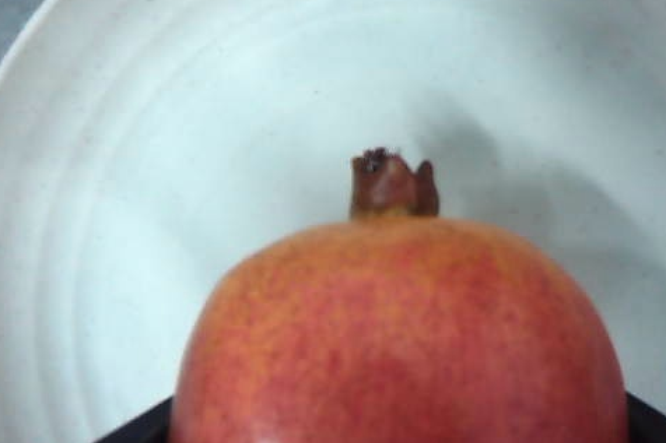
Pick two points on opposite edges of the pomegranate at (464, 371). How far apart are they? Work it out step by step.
Real size ≈ 6.4 cm
Edge pixels: (181, 371), (619, 371)
Size in pixels = 619 - 181 = 438 px
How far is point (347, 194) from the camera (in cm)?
14.9
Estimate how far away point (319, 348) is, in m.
0.079
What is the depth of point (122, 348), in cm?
15.4
